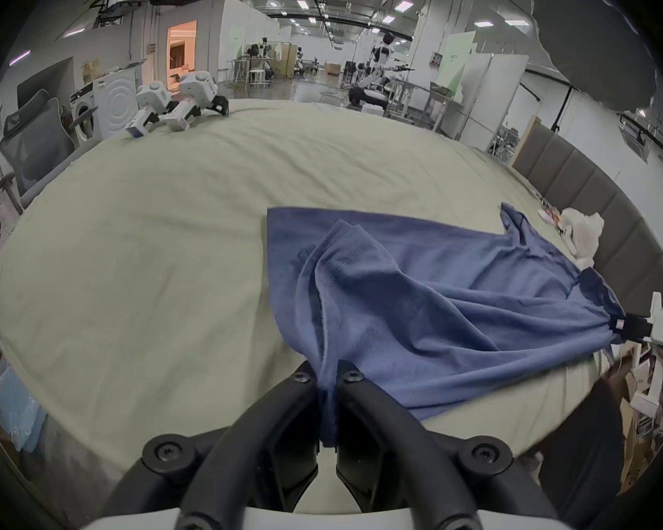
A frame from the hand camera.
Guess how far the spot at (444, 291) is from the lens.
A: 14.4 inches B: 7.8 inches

B

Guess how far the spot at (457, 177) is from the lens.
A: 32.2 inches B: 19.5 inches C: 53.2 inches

B

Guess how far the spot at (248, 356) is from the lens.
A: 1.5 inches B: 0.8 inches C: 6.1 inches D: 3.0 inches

C

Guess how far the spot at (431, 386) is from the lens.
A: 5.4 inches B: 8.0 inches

A

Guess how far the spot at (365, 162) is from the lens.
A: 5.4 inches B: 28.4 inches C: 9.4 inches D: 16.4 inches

D

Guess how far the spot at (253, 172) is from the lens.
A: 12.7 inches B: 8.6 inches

A

